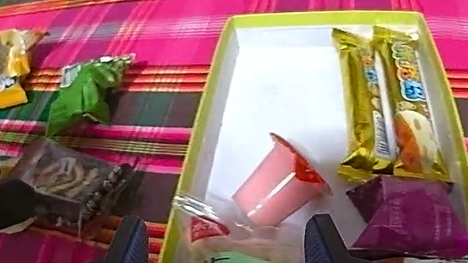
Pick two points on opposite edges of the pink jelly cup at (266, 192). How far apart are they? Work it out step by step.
Actual size ≈ 4.3 cm
Edge pixels: (244, 213), (304, 158)
Size in the image = sqrt((304 - 244)^2 + (213 - 158)^2) = 81 px
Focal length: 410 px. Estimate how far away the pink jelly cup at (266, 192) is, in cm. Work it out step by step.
Distance from the camera = focal length * actual size / size in the image = 410 * 4.3 / 81 = 21.8 cm
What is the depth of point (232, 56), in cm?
31.7
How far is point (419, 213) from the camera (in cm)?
16.8
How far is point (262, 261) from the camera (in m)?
0.161
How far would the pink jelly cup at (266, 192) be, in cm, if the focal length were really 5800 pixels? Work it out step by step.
Distance from the camera = focal length * actual size / size in the image = 5800 * 4.3 / 81 = 307.9 cm
